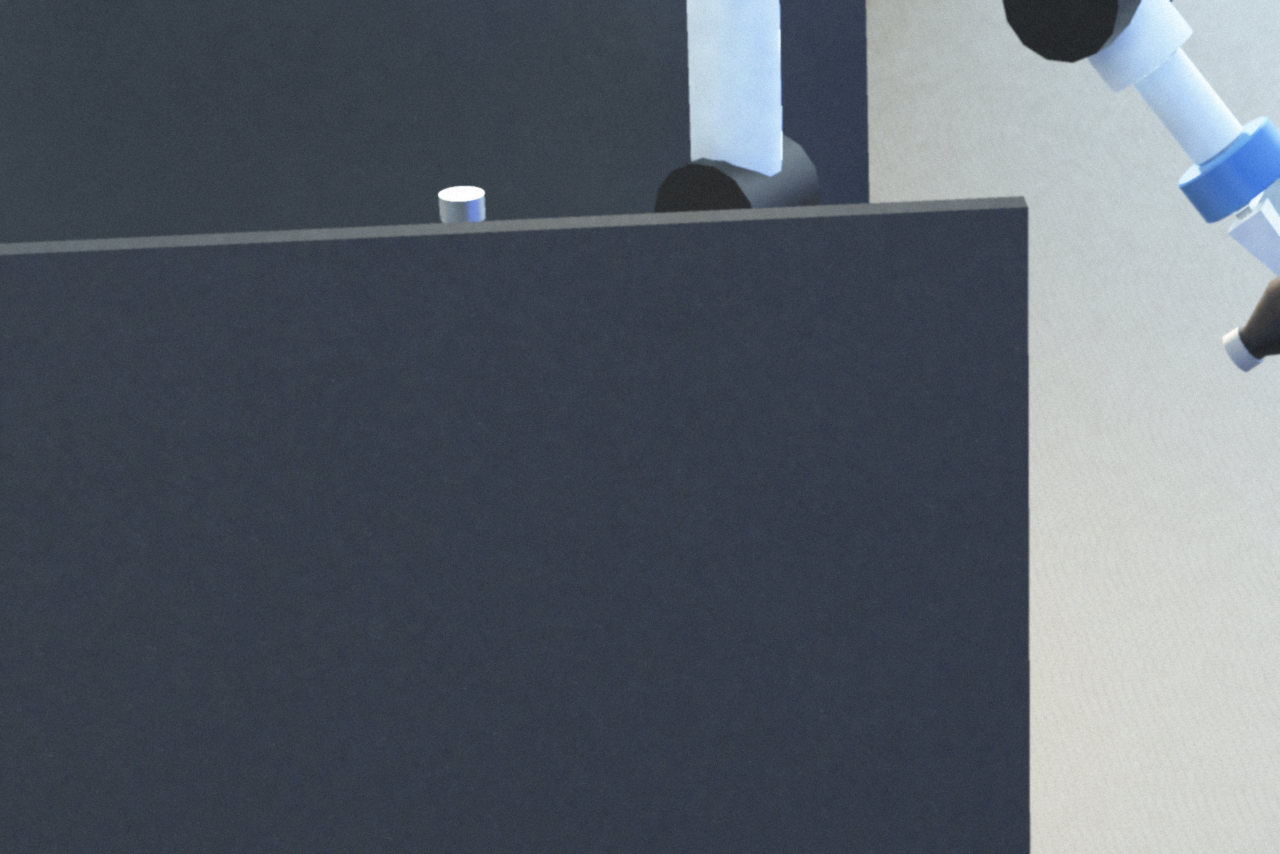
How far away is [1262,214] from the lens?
9.433ft

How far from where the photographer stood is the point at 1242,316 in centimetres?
540.2

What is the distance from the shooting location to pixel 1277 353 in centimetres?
295.4

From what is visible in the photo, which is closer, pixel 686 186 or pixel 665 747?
pixel 665 747

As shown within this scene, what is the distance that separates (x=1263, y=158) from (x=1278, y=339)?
13.3 cm

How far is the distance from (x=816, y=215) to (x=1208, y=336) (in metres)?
3.045

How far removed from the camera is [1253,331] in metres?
2.951

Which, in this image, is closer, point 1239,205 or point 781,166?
point 1239,205

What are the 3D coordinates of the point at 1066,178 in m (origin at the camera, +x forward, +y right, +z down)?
(5.971, 0.604, -0.352)

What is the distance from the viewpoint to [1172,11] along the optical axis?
290.0cm

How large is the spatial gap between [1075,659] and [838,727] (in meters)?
1.989

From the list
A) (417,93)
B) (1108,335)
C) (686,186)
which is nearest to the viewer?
(686,186)

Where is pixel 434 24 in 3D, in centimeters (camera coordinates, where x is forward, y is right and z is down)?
(337.7, -16.5, -32.3)

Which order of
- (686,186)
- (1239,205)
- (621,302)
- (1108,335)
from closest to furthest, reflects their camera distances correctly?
(621,302)
(1239,205)
(686,186)
(1108,335)

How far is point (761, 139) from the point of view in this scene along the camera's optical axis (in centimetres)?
313.4

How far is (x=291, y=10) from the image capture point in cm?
336.9

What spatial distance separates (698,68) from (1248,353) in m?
0.470

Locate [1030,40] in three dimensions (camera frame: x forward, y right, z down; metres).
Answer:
(2.895, 0.268, -0.266)

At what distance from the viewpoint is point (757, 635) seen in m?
2.442

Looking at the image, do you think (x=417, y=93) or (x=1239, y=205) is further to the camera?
(x=417, y=93)

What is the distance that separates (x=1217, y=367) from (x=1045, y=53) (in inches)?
93.95

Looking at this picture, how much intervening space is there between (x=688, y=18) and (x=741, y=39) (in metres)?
0.048

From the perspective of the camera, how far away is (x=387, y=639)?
2434 mm
